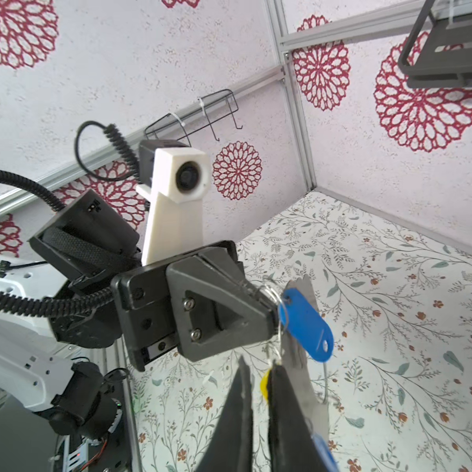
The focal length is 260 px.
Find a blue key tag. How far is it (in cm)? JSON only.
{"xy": [302, 320], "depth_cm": 14.6}
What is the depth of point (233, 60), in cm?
70.0
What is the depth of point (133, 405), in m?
0.528
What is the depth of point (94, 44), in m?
0.548
